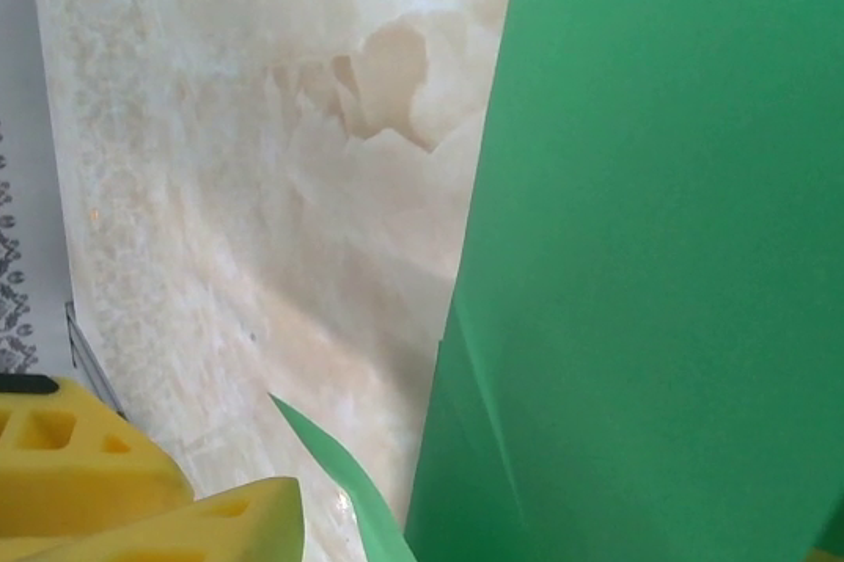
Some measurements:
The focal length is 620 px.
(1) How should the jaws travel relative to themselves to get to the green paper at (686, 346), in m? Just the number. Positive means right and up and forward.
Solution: 0.038, 0.023, 0.008
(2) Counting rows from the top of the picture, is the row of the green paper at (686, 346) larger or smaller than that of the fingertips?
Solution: smaller
